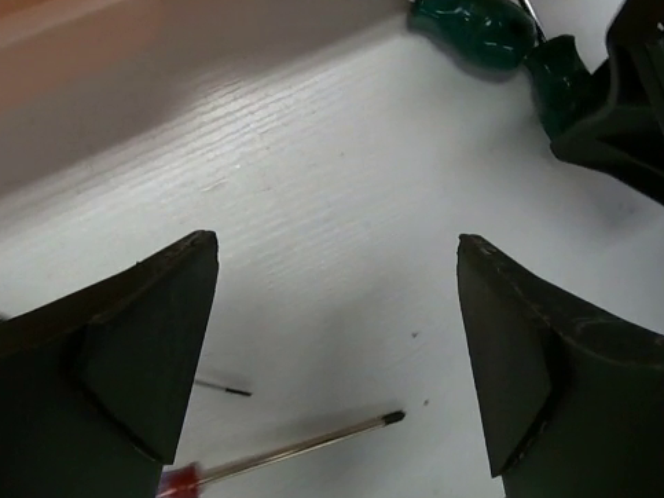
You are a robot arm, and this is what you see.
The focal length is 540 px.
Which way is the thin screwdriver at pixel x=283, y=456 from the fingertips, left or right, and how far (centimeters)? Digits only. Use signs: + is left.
2.6

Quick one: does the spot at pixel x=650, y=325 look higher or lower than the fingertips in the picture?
lower

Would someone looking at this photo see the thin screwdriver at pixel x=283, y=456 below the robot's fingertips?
yes

